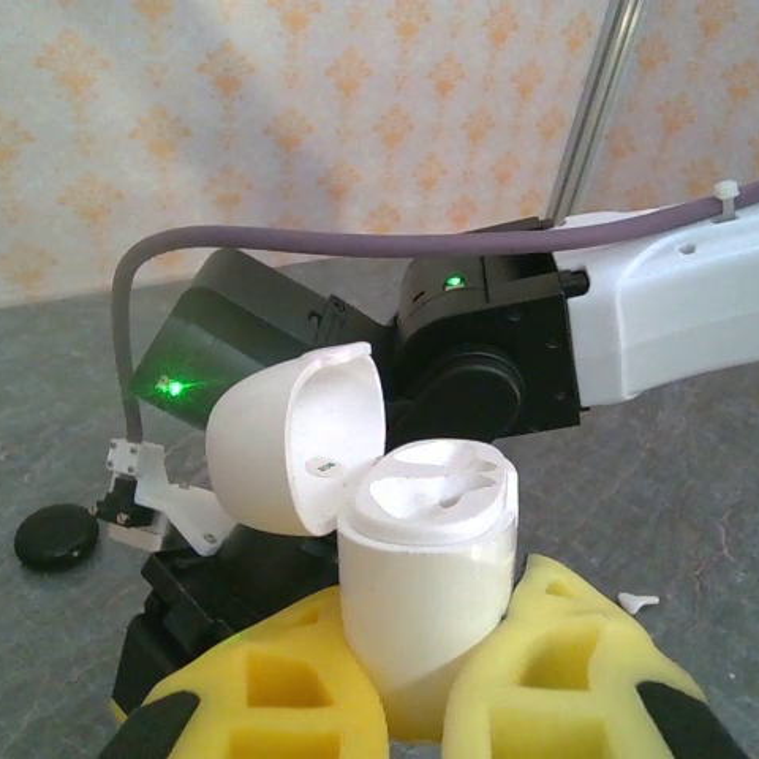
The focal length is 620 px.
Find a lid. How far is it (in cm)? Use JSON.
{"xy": [263, 422], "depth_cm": 7.0}
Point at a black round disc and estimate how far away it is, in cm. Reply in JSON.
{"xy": [56, 538], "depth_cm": 40.0}
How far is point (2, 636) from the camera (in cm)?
36.2
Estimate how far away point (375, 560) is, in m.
0.07
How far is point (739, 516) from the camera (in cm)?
54.7
